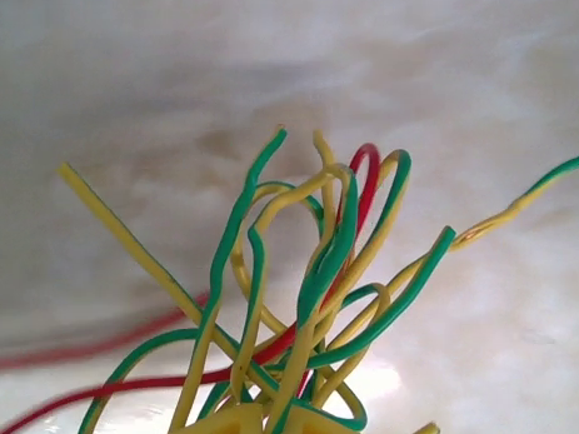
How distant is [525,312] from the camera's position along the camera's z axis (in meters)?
0.19

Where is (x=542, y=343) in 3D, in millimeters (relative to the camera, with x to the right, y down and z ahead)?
(99, 50, 194)

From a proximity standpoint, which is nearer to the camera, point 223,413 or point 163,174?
point 223,413

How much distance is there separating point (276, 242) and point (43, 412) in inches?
3.32

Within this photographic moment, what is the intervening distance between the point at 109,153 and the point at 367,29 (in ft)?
0.29

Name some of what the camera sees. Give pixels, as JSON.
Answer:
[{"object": "cables", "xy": [298, 274]}]

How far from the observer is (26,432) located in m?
0.13

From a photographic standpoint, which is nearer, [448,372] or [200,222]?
[200,222]

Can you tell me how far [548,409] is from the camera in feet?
0.65

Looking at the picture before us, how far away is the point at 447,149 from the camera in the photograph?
17.2 centimetres

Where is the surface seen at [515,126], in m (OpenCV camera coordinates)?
(0.080, -0.032, 0.181)

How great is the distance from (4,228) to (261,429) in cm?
9.2

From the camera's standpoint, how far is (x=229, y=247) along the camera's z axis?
140mm

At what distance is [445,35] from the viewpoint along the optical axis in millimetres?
169

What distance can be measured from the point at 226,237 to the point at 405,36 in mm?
87

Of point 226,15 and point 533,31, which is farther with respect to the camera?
point 533,31

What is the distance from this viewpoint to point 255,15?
147 millimetres

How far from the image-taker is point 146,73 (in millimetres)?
138
